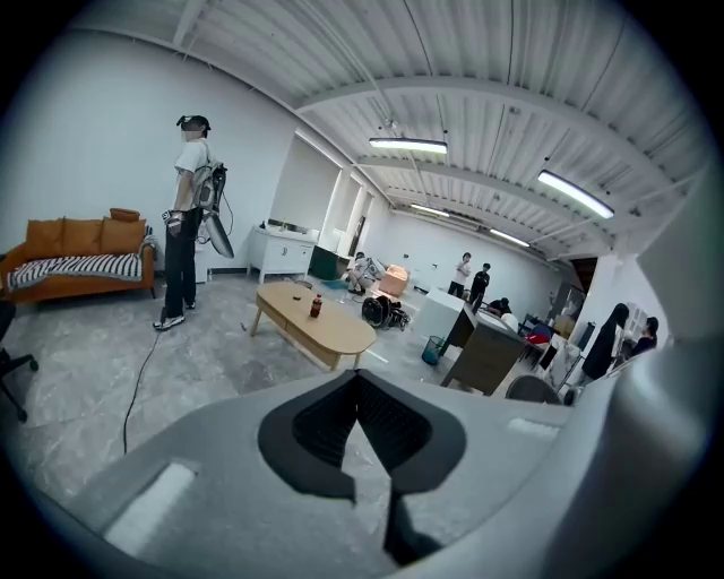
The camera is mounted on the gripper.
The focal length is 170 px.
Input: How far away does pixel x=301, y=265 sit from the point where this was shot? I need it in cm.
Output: Approximately 297.8cm
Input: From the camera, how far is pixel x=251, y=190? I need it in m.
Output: Approximately 2.116m
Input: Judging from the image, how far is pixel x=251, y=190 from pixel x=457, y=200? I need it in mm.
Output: Approximately 4776mm
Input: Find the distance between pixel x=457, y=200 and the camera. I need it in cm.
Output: Approximately 398.9cm
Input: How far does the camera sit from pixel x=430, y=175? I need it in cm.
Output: Approximately 329.4cm
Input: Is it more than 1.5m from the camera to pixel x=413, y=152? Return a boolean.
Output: True
